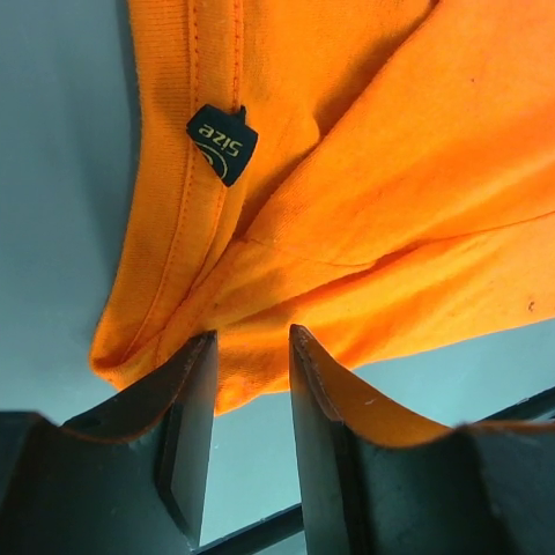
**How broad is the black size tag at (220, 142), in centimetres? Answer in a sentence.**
A grasp on the black size tag at (220, 142) requires a jaw opening of about 1.1 cm.

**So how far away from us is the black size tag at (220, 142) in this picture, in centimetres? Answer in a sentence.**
The black size tag at (220, 142) appears at a camera distance of 10.1 cm.

